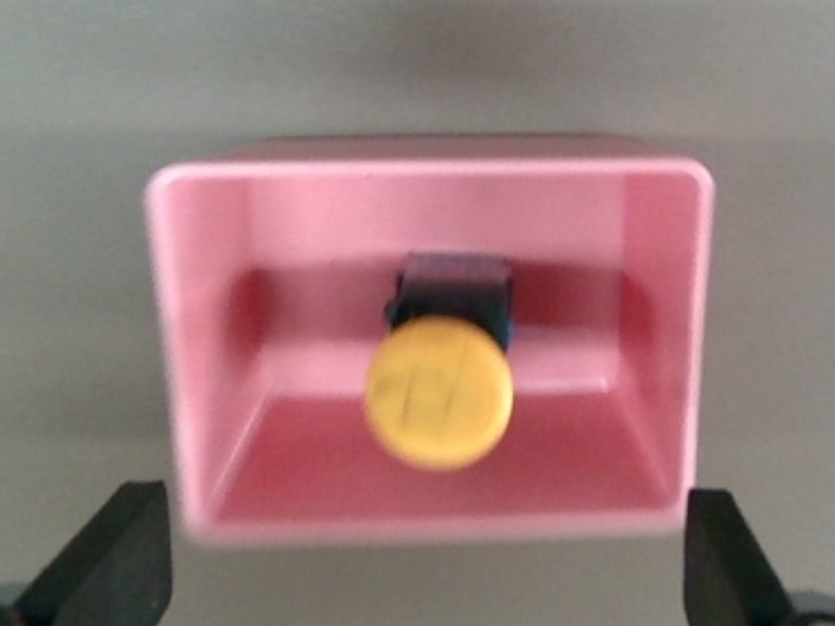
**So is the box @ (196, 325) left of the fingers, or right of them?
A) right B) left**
B)

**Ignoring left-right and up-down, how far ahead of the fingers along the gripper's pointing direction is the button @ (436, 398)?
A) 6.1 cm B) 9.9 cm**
A)

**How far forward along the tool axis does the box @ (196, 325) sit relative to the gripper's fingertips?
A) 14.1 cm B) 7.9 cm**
B)

